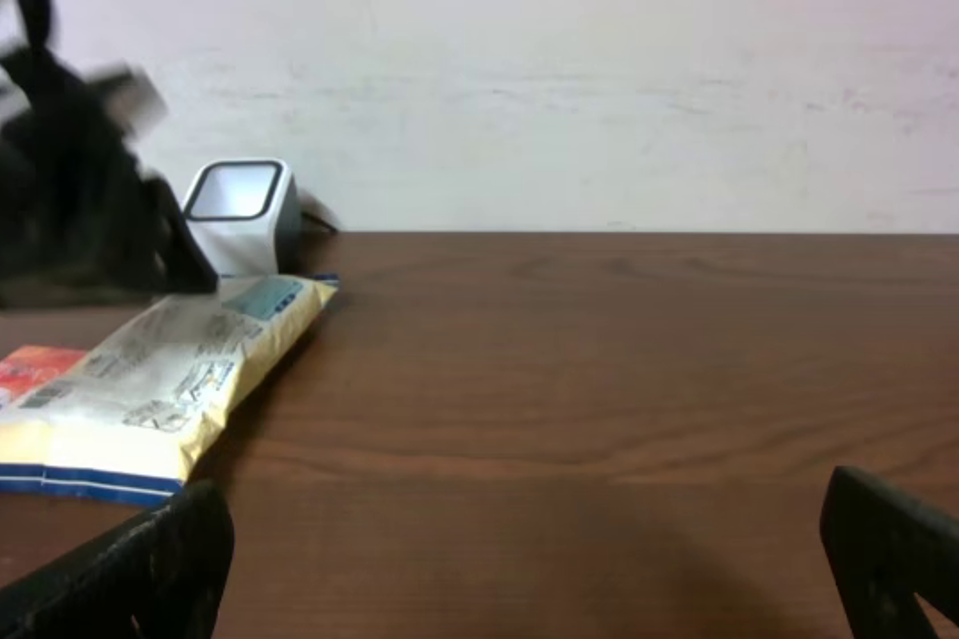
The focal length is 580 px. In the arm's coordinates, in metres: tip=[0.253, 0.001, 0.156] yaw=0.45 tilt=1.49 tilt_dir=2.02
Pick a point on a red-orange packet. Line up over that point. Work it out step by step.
Red-orange packet: at (15, 373)
Going straight down, the gripper lands: below the picture
Gap right in the picture ≈ -0.308 m
Gap up in the picture ≈ 0.221 m
Picture right, in the arm's axes = (cos(yaw), sin(yaw)) = (cos(0.45), sin(0.45)) = (0.900, 0.435)
Picture up, in the arm's axes = (-sin(yaw), cos(yaw)) = (-0.435, 0.900)
Move = gap right × picture right + gap up × picture up = -0.308 × (0.900, 0.435) + 0.221 × (-0.435, 0.900) = (-0.373, 0.065) m
Goal = tip + move = (0.253, 0.001) + (-0.373, 0.065) = (-0.120, 0.066) m
Length of the move = √((-0.373)² + 0.065²) = 0.379 m
Lined up before the move (within 0.02 m)? 0.379 ≥ 0.02, so no
